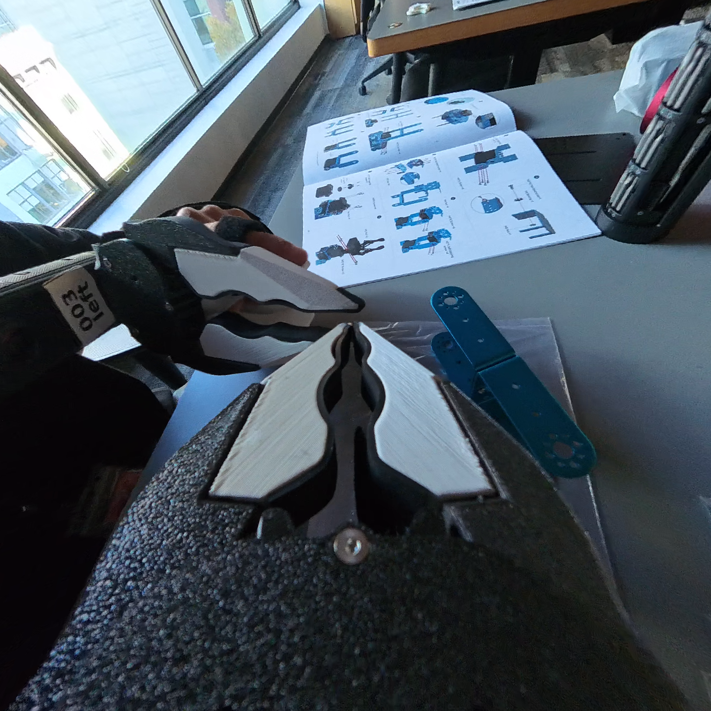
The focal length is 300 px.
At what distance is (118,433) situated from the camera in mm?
353

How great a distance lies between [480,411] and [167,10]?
3183 mm

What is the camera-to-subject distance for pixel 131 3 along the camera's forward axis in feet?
5.651

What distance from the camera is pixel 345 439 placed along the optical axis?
0.720ft

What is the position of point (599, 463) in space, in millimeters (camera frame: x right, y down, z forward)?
(147, 65, 179)

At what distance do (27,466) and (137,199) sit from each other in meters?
1.785

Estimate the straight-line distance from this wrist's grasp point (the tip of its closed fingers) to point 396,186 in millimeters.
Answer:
297

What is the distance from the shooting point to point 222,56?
2.428m

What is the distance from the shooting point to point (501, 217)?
1.010 ft

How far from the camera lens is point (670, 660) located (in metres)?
0.134

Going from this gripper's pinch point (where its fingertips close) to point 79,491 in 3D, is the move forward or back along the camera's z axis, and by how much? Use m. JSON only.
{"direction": "forward", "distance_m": 0.153}

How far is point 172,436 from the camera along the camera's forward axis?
252 millimetres

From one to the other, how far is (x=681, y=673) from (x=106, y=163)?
2461 mm

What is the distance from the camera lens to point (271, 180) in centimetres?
205.3

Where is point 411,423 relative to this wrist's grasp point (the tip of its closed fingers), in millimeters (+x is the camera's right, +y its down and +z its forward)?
(16, 33, -72)

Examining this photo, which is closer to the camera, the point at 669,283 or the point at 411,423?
the point at 411,423

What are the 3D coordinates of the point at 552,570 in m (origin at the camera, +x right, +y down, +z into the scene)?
(0.034, 0.037, 0.052)

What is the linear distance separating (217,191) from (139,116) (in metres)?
0.541

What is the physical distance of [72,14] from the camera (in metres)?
1.470

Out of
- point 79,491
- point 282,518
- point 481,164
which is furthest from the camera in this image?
point 481,164

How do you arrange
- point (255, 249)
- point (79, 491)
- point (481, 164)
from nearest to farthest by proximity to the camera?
point (255, 249), point (79, 491), point (481, 164)

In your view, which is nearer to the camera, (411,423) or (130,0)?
(411,423)

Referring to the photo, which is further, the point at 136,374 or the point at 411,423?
the point at 136,374

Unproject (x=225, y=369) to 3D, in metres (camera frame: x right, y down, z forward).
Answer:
(-0.082, 0.009, 0.189)

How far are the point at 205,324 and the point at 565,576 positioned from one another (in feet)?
0.657

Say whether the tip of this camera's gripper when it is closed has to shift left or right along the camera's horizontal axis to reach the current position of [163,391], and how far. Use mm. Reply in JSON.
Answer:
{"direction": "left", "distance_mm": 315}

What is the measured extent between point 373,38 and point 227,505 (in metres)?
1.030
